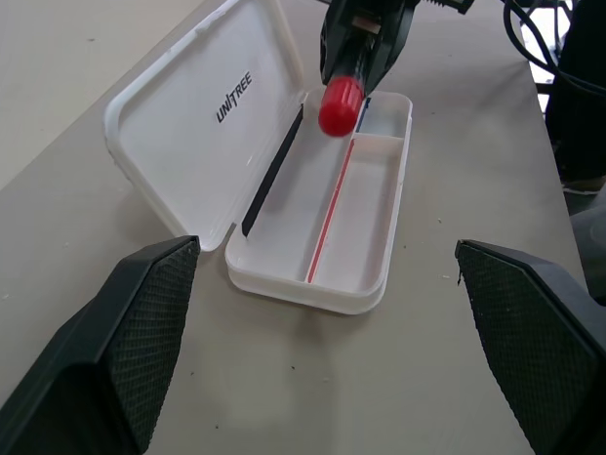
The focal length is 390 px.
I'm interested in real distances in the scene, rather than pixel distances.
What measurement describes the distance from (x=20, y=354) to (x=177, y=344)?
17.4cm

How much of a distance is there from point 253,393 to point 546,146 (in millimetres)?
274

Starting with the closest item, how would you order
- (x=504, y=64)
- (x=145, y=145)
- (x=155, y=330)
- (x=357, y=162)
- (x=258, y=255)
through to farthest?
(x=155, y=330) < (x=145, y=145) < (x=258, y=255) < (x=357, y=162) < (x=504, y=64)

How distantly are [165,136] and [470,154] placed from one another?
216 mm

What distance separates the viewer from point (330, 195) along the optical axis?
10.14 inches

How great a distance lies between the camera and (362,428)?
16.5 centimetres

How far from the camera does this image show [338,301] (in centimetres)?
19.7

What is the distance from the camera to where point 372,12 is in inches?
8.56

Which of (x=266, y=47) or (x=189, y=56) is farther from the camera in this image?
(x=266, y=47)

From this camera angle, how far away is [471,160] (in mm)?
281

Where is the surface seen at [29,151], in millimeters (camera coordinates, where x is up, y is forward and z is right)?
(67, 335, -240)

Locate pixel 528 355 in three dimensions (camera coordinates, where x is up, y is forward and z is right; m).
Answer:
(-0.024, 0.072, 0.042)

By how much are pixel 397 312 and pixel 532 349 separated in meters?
0.131

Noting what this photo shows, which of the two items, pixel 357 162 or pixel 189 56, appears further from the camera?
pixel 357 162

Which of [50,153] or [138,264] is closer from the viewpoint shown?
[138,264]

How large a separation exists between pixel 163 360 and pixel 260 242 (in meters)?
0.154

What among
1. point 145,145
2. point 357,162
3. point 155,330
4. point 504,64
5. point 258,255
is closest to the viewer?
point 155,330

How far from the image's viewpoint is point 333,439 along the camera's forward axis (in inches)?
6.43

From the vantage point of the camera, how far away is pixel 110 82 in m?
0.411

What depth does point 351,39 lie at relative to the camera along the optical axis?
0.718 feet

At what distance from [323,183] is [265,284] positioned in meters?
0.091

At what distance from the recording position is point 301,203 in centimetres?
25.3

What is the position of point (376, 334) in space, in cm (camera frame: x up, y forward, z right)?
(-5.4, 19.3, 3.7)
